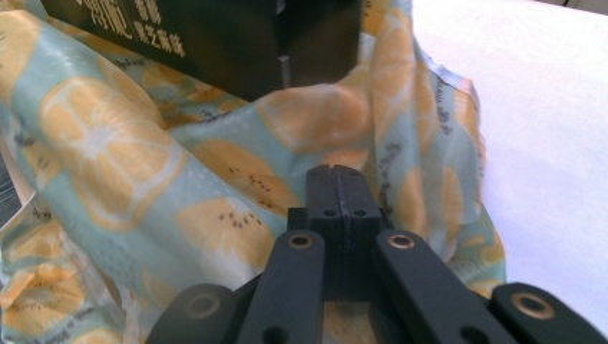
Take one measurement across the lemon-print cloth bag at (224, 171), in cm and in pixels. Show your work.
Actual span: about 20.1 cm
Edges: (22, 171), (482, 171)
Span in pixels = 482 - 22 = 460 px
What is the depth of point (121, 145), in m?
0.106
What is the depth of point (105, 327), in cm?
13.5
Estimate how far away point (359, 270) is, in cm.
8.2
